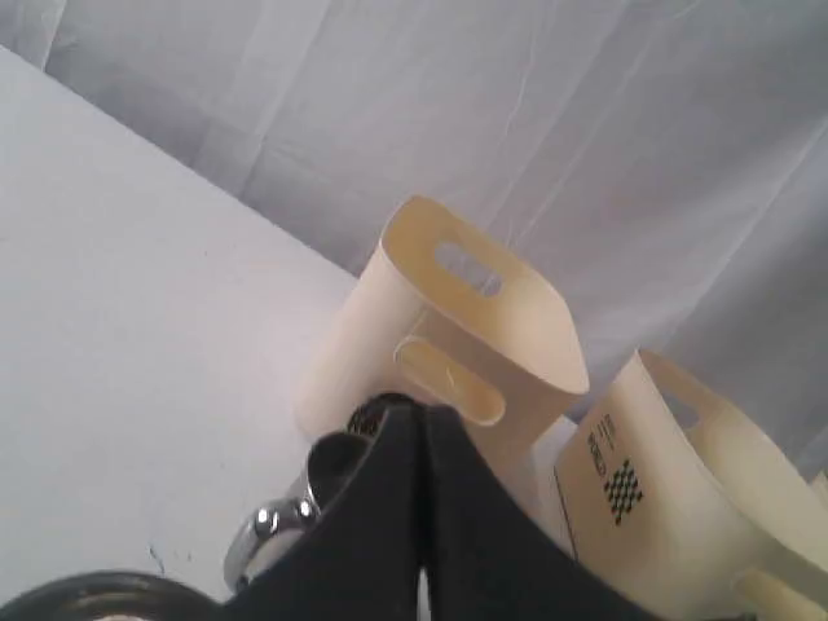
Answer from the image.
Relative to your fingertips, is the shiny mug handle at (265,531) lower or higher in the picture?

lower

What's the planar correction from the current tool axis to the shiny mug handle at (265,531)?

6.8 cm left, 13.6 cm down

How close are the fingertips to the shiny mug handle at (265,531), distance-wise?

20.1 cm

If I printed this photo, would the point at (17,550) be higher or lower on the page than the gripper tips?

lower

